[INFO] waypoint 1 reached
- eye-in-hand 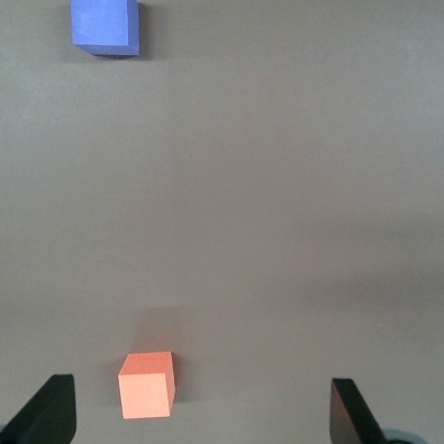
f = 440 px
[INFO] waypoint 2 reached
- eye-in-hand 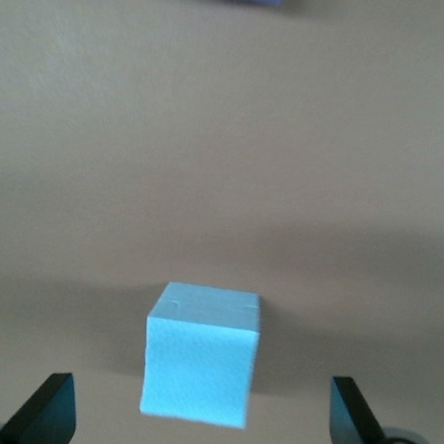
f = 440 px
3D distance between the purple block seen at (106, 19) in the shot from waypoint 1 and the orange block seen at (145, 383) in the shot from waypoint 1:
42.9 cm
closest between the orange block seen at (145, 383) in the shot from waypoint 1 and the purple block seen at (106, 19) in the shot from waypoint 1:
The purple block
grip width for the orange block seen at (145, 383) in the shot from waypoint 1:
7.1 cm
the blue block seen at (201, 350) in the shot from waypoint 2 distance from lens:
23.0 cm
